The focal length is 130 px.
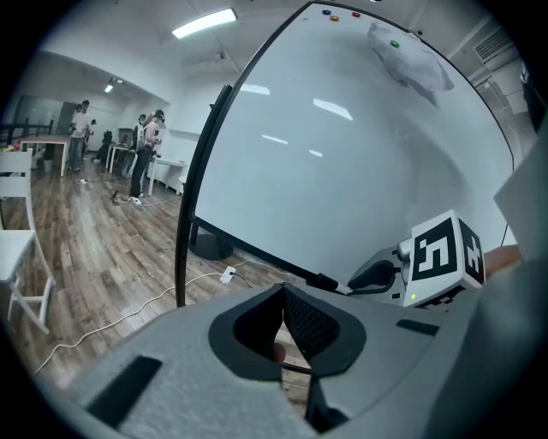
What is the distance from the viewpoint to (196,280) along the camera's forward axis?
0.97m

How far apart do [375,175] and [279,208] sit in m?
0.19

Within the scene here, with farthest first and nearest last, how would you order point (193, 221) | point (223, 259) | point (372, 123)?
1. point (223, 259)
2. point (193, 221)
3. point (372, 123)

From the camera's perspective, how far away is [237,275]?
3.990 ft

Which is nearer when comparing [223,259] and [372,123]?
[372,123]

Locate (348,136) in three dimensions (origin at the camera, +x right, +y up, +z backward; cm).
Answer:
(12.5, 14.6, -19.0)

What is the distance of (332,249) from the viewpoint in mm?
232

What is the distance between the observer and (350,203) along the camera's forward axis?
0.21 m

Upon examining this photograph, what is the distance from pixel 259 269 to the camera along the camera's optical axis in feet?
4.57

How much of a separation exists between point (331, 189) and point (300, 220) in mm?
79

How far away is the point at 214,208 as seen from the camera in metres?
0.27

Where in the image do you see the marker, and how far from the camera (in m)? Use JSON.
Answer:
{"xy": [331, 282], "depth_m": 0.198}

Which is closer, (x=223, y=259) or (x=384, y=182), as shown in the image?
(x=384, y=182)

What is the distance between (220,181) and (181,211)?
13.0 centimetres

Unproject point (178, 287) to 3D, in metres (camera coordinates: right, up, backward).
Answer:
(-0.328, -0.227, -0.336)

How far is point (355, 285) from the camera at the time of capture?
0.20 m

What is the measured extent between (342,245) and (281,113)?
0.27m

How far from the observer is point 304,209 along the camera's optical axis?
9.02 inches
